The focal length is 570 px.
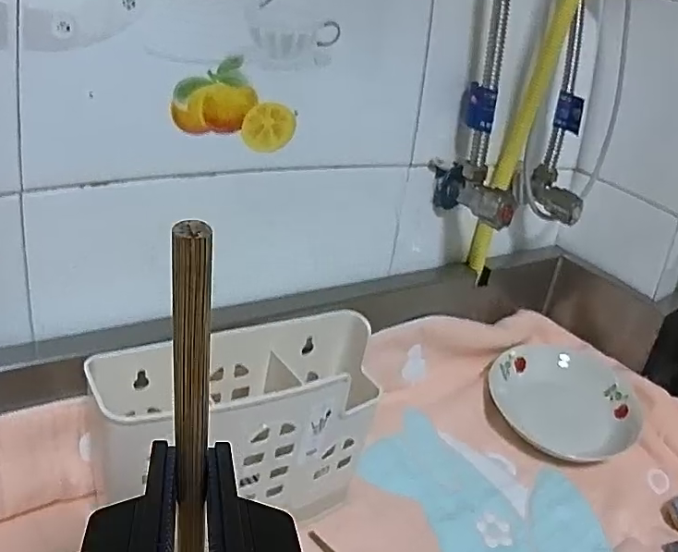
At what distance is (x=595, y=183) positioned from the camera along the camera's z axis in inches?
26.96

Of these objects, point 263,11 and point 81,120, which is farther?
point 263,11

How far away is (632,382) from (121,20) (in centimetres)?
61.4

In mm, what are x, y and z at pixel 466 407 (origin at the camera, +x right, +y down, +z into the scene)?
(136, 130, 568)

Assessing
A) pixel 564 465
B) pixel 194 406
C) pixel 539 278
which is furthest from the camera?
pixel 539 278

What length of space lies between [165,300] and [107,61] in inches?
7.09

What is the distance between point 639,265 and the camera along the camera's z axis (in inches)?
25.79

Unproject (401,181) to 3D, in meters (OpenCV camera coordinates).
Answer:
(0.058, -0.084, 0.507)

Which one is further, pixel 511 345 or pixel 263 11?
pixel 511 345

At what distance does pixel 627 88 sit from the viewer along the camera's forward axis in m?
0.61

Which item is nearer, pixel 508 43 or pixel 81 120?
pixel 81 120

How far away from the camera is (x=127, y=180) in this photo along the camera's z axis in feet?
1.14

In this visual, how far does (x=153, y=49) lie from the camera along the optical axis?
1.054 ft

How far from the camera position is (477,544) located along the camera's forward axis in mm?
409

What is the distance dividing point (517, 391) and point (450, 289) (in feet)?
0.45

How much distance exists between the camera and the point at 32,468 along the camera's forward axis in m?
0.33

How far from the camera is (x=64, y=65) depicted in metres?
0.29

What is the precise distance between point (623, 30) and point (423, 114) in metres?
0.34

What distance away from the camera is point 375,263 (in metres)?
0.53

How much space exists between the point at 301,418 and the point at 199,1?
26.7 cm

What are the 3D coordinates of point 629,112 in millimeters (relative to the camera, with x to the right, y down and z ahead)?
(372, -201, 624)

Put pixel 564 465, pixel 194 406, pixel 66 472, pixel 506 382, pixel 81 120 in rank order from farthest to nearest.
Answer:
pixel 506 382
pixel 564 465
pixel 66 472
pixel 81 120
pixel 194 406

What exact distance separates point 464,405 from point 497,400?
0.129 ft
